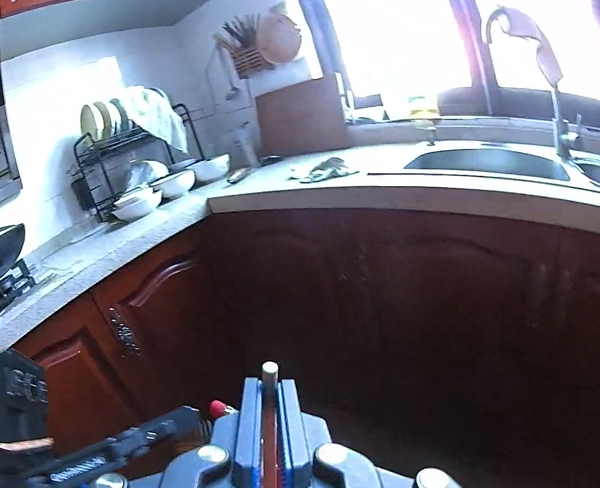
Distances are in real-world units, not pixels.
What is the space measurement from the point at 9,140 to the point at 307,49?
107.1 cm

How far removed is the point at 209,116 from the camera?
1.462m

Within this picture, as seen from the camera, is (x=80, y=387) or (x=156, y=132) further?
(x=156, y=132)

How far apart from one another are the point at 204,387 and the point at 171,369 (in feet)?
0.473

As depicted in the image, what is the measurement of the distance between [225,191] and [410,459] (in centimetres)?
92.2

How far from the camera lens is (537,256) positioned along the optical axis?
455mm

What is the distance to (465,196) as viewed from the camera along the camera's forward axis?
1.603 feet

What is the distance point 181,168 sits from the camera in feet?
3.741

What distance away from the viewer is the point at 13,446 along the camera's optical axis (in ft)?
0.359

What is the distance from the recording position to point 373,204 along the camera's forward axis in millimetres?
599

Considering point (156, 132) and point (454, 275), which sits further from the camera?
point (156, 132)

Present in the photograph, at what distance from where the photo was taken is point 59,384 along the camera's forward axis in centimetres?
53.6

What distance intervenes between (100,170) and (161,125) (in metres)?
0.286

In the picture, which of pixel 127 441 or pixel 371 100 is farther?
pixel 371 100

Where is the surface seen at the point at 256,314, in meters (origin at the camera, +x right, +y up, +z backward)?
(-0.129, -0.210, -0.964)

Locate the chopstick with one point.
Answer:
(269, 452)

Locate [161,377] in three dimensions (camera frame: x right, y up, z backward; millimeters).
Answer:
(-368, -349, -768)

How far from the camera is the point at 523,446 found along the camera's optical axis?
56.5 centimetres
